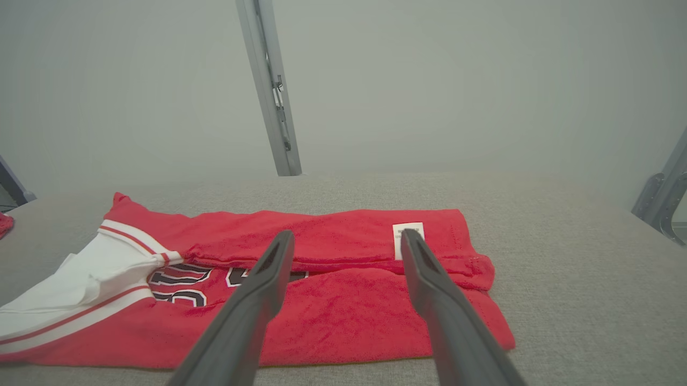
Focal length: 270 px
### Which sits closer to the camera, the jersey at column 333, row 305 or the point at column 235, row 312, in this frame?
point at column 235, row 312

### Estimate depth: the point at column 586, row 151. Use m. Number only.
0.632

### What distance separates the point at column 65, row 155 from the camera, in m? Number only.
0.809

